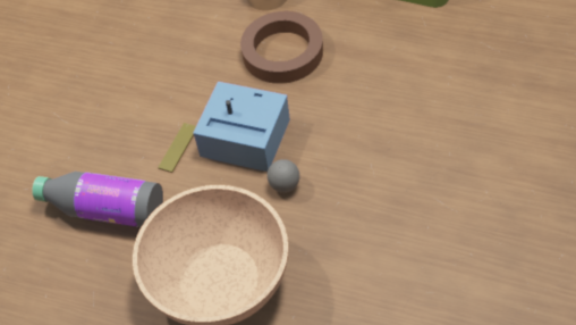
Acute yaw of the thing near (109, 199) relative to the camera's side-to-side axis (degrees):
13°
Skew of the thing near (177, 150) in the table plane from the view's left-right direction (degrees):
68°
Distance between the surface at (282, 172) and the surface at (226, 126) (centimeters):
10.0 cm
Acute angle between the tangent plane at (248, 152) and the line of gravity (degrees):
0°
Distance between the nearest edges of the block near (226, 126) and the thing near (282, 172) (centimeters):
1.0 cm
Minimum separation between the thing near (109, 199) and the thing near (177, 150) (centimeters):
4.4 cm
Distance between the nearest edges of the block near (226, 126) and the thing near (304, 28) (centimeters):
5.3 cm
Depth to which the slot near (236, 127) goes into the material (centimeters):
0.8 cm
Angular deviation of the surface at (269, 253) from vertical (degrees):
37°
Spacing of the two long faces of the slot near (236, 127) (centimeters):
1.4 cm
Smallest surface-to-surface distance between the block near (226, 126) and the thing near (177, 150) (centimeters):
1.9 cm
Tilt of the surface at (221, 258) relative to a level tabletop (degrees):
0°
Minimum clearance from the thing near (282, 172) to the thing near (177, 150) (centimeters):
12.3 cm
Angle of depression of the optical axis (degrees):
54°
